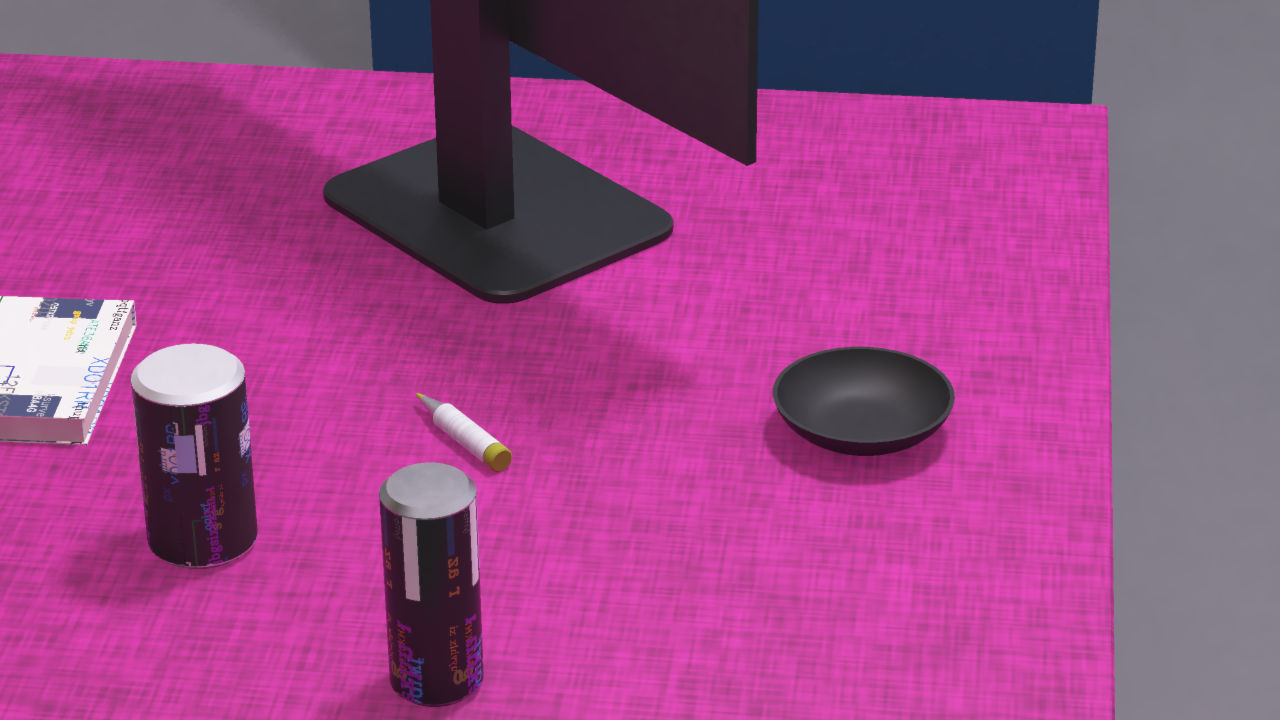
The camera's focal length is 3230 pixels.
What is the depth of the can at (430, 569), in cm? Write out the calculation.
Actual size ≈ 14.0 cm
Opposite edges: (426, 463), (436, 706)
Apparent size = sqrt((436 - 426)^2 + (706 - 463)^2) = 243 px
Depth = focal length * actual size / apparent size = 3230 * 14.0 / 243 = 186.1 cm
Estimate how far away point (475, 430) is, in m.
2.024
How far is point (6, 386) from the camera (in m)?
2.065
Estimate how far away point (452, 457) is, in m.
2.027
